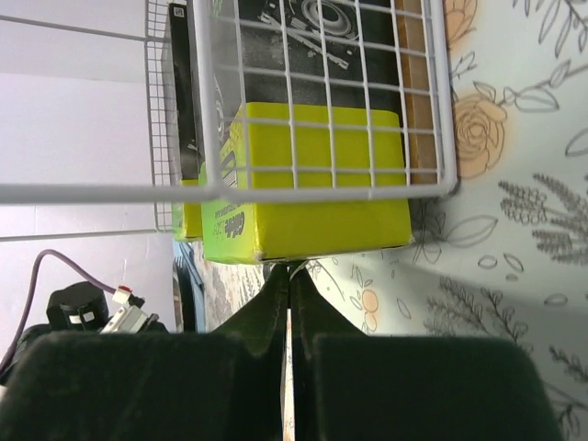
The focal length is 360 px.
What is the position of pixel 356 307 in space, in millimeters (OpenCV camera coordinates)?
(31, 42, 183)

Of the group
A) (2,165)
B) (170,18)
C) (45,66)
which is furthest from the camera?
(2,165)

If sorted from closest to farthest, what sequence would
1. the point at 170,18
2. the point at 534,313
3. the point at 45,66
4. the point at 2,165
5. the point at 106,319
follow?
the point at 534,313
the point at 170,18
the point at 106,319
the point at 45,66
the point at 2,165

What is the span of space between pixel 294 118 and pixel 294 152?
11 mm

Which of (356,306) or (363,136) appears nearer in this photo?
(363,136)

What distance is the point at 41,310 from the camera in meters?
0.865

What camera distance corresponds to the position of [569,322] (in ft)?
0.298

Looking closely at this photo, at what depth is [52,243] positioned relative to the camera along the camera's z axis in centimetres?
86.2

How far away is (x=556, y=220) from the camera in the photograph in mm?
92

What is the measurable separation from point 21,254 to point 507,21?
1.027 m

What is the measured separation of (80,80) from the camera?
83.9 centimetres

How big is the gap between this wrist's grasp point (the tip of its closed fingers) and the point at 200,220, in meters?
0.143

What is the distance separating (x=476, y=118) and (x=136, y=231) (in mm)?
938

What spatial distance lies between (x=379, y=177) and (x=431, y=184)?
0.019 metres

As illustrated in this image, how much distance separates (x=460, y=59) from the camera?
0.115 metres

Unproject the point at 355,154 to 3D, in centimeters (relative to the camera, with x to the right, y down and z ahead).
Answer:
(1.8, -2.1, 11.0)

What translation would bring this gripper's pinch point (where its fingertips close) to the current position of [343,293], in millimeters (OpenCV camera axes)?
(28, 18, 46)

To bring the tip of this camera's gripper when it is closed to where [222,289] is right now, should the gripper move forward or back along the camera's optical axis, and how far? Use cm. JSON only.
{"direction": "forward", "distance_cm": 34.1}

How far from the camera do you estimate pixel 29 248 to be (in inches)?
33.25

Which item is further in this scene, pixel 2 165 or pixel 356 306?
pixel 2 165

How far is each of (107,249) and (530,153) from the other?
979mm

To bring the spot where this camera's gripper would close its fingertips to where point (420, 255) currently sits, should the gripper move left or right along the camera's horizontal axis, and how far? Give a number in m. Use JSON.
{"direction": "right", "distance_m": 0.050}

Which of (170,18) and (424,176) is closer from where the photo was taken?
(424,176)

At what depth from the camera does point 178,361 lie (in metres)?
0.032

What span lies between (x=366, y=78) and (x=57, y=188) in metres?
0.088

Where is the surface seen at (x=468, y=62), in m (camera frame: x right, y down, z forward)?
(0.055, -0.051, 0.113)

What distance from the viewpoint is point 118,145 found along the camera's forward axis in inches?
35.16
